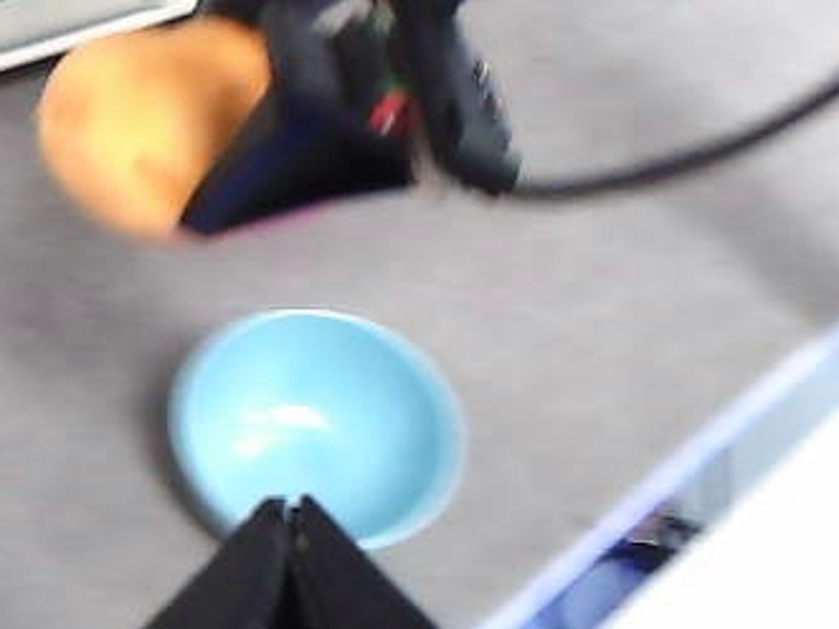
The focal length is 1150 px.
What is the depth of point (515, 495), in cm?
54.3
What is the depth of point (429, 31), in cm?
31.9
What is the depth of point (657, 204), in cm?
68.9
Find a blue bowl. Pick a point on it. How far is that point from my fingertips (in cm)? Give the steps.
Where the fingertips would meet: pixel (297, 580), depth ≈ 12.3 cm
Blue bowl: pixel (295, 404), depth ≈ 53.6 cm
Forward = object depth - fingertip depth = 53.6 - 12.3 = 41.3 cm
Right of the fingertips ≈ 0.2 cm
Down from the fingertips ≈ 1.8 cm
Straight-line distance = √(forward² + right² + down²) = √(41.3² + 0.2² + 1.8²) = 41.3 cm
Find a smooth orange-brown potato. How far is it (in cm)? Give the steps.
Location: (143, 110)
Edge pixels: (69, 56), (218, 152)
Apparent size = √((218 - 69)² + (152 - 56)²) = 177 px
Real size ≈ 5.5 cm
Depth = focal length · real size / apparent size = 1150 · 5.5 / 177 = 35.7 cm
